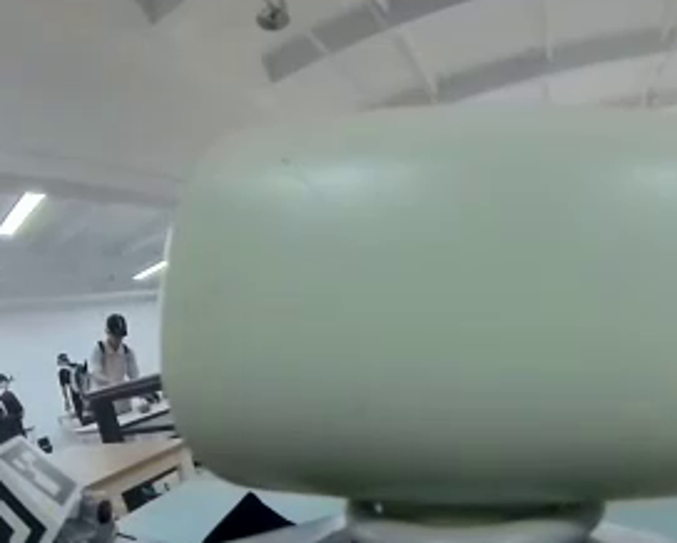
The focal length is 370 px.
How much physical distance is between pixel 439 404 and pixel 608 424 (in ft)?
0.07

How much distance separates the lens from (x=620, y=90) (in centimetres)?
419.5

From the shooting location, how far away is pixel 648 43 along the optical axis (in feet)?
10.55

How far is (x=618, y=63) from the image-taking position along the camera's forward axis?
3.57 m

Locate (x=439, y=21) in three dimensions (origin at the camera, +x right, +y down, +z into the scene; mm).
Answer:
(838, -2527, 3393)

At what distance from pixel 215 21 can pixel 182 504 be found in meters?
3.55

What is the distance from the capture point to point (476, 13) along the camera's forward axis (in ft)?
10.72

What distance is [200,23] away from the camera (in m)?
3.03

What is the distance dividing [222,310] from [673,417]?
2.48 inches

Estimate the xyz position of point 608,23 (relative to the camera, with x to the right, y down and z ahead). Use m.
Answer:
(2.745, -2.965, 3.167)

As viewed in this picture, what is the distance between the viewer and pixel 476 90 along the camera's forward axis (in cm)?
426.8

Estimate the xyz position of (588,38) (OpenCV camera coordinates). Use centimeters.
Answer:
(266.8, -289.0, 345.6)

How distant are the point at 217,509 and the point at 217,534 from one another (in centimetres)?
24.8

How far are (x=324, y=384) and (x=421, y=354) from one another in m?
0.01

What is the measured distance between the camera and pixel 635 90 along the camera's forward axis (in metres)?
4.15

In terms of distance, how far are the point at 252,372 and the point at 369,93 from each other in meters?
4.94

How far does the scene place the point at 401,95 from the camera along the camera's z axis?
4.54 meters

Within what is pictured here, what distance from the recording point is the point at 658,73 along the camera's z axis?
3.64 metres
